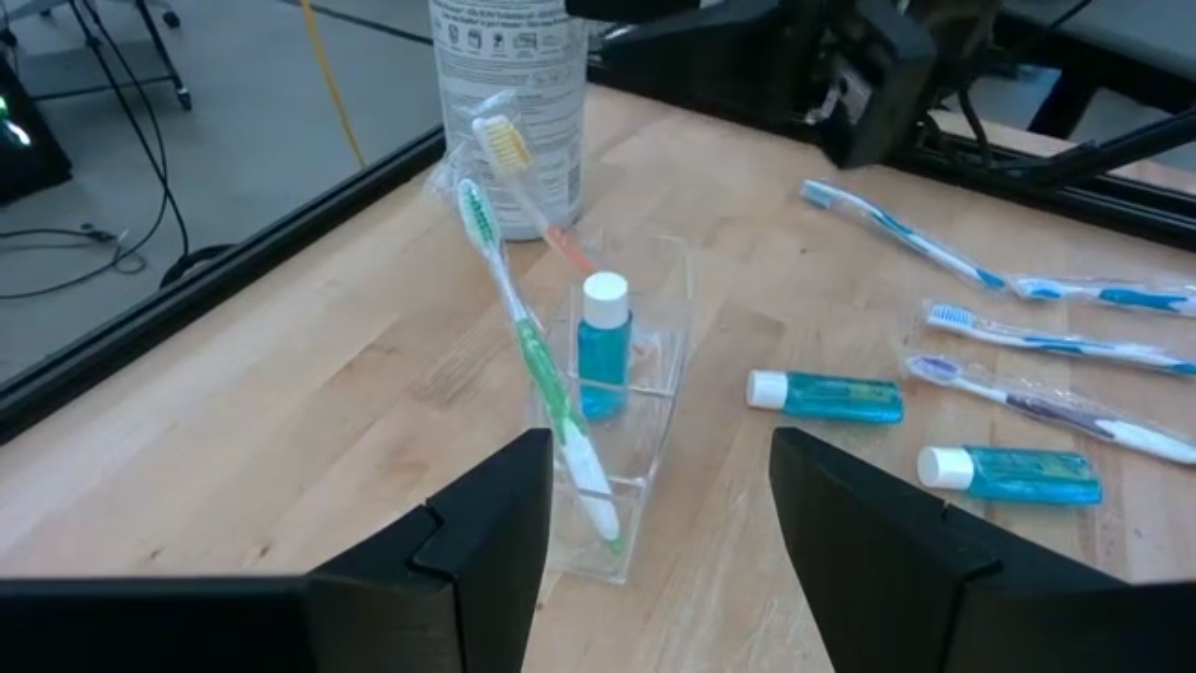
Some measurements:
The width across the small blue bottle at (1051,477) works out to 2.9 cm.
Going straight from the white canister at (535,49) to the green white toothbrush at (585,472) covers 26.4 cm.
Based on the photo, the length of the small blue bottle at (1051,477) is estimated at 9.7 cm.
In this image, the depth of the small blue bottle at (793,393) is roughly 36.4 cm.
